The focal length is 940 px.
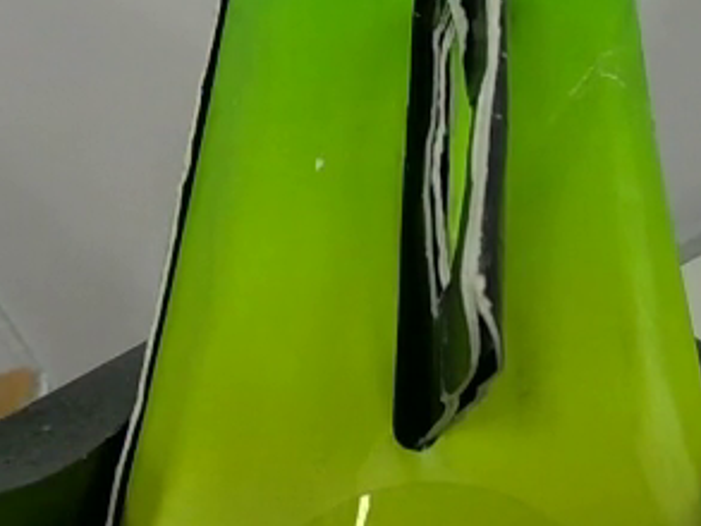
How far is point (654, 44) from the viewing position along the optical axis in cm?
74.8

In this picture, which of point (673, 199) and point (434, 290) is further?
point (673, 199)

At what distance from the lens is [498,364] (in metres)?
0.077

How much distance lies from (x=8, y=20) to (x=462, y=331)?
0.534 meters

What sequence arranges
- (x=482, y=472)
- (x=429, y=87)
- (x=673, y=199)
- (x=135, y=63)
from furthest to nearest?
(x=673, y=199) > (x=135, y=63) > (x=429, y=87) > (x=482, y=472)

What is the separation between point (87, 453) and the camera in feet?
0.264

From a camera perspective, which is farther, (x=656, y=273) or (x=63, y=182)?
(x=63, y=182)

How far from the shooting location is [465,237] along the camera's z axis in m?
0.079

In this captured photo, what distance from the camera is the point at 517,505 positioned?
0.075 metres

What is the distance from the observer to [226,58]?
0.104 m

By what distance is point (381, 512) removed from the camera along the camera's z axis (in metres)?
0.075

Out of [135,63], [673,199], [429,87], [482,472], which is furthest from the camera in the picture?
[673,199]

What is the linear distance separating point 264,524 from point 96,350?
65.7 cm

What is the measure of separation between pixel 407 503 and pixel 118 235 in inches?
23.88

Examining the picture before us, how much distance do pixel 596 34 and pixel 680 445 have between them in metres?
0.047

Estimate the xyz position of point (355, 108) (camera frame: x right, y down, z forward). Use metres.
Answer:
(0.001, -0.016, 0.097)

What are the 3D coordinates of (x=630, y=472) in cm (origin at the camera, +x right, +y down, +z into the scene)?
(2.1, 1.6, 7.0)

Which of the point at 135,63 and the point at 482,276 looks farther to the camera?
the point at 135,63

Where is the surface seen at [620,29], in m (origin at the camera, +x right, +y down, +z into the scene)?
(0.031, -0.026, 0.103)

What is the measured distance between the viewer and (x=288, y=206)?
9.1cm

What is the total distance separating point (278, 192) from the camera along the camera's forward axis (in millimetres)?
92

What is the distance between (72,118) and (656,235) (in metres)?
0.554

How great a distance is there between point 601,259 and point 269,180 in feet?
0.108
